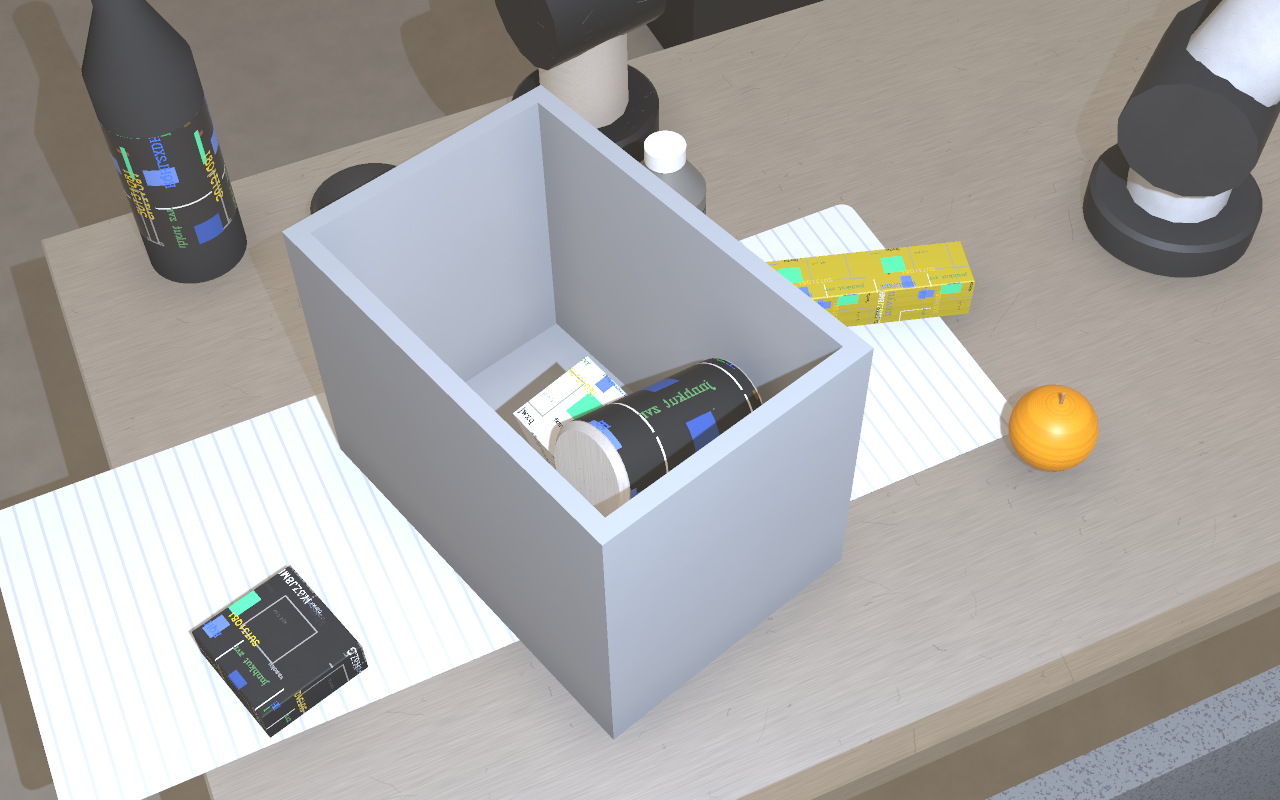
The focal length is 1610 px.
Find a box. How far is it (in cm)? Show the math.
Pixel: (280, 650)
Edges: (244, 597), (319, 701)
Span in the image = √((319 - 244)² + (701 - 597)²) = 128 px
Real span ≈ 8.5 cm
Distance = focal length · real span / span in the image = 1610 · 8.5 / 128 = 106.9 cm
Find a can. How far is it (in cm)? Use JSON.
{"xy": [651, 431], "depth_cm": 93.3}
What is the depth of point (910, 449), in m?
1.133
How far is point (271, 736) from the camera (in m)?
1.001
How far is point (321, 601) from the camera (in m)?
1.030
